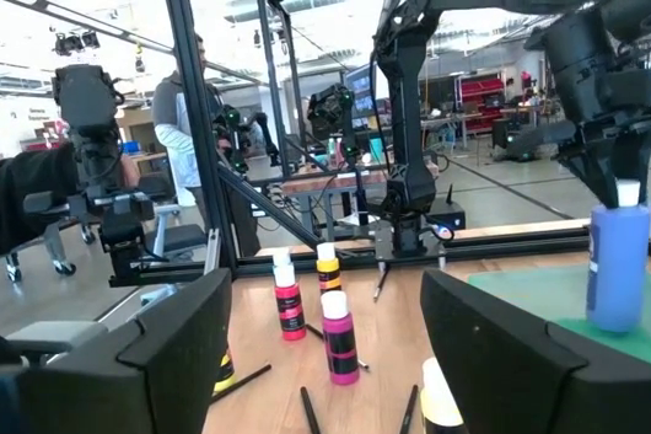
For a straight-on approach to the white cap located at (x=334, y=299), what lateral and vertical repositioning does the gripper need first, in inches? -> 1.3 in to the right, then 6.9 in down
What's the distance from my viewpoint to the white cap located at (x=334, y=299), in inches? -> 16.8 in
Under 9.1 in from my fingertips to the bottle located at (x=620, y=225)? Answer yes or no. -> No
